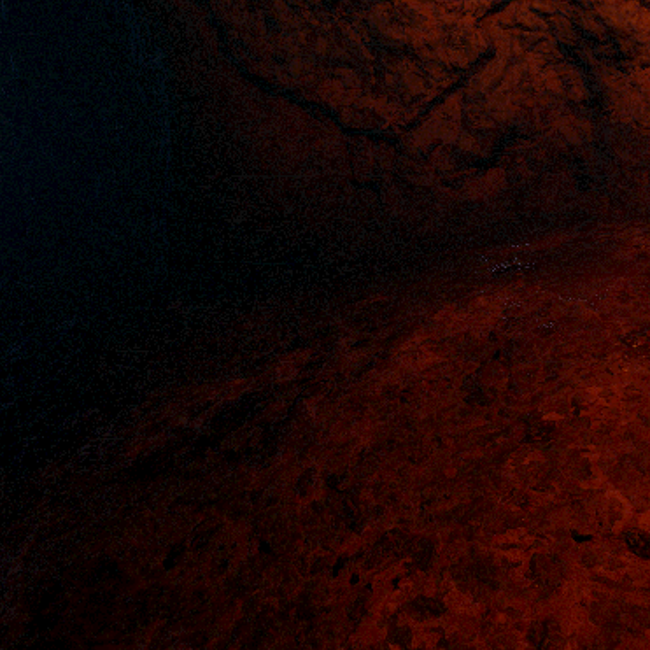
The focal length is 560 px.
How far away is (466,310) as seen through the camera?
113 inches

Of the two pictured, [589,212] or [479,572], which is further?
[589,212]

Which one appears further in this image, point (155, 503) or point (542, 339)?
point (542, 339)

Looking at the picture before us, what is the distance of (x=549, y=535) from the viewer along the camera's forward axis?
159 cm

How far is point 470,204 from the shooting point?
392cm

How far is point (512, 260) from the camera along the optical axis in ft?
10.8

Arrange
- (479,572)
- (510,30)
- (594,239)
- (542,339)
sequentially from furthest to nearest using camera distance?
1. (510,30)
2. (594,239)
3. (542,339)
4. (479,572)

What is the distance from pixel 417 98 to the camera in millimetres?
3975

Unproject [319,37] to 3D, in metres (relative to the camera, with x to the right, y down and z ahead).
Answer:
(-0.04, -2.21, 4.11)

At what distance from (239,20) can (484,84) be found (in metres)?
1.97

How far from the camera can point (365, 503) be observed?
6.24 feet

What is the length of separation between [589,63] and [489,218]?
1285 mm

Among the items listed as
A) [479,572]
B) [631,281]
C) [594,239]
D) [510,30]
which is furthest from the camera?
[510,30]

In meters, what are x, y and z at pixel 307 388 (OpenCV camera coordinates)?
(-0.06, 0.26, 2.55)

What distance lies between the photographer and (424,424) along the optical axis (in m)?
2.16

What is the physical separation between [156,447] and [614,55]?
3.55 meters

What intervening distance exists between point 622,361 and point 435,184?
227cm

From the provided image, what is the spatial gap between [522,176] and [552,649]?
331 cm

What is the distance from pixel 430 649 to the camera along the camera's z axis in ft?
4.67

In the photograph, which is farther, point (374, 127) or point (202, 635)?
point (374, 127)

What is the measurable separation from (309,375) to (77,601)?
1.18 m

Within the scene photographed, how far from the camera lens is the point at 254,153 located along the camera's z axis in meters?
4.25

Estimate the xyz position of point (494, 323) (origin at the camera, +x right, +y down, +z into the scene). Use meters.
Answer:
(0.83, -0.01, 2.65)
